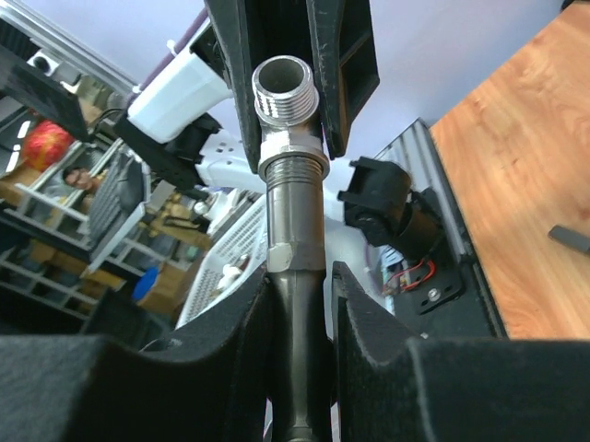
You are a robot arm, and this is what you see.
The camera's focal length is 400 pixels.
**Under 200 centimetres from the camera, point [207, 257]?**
Yes

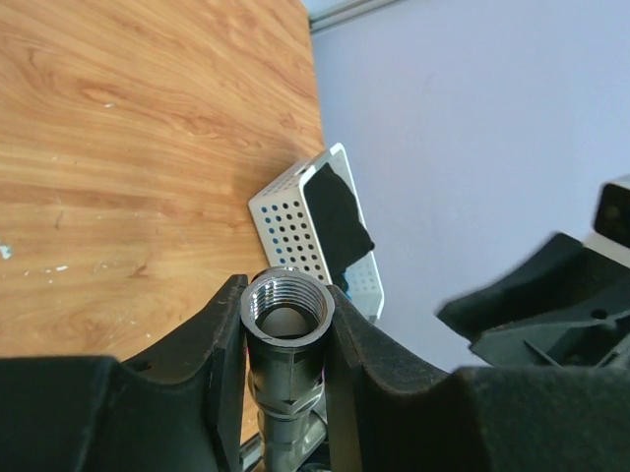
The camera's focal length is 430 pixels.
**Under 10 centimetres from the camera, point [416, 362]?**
Yes

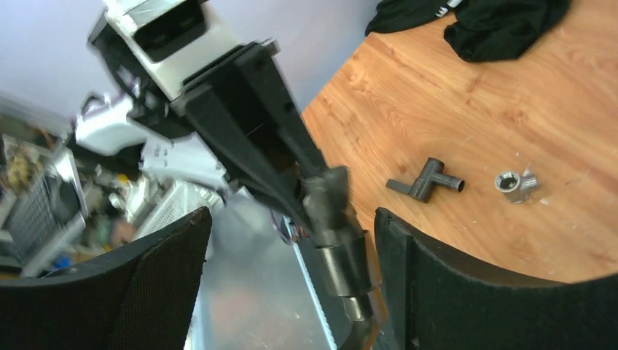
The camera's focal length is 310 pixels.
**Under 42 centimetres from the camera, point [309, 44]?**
No

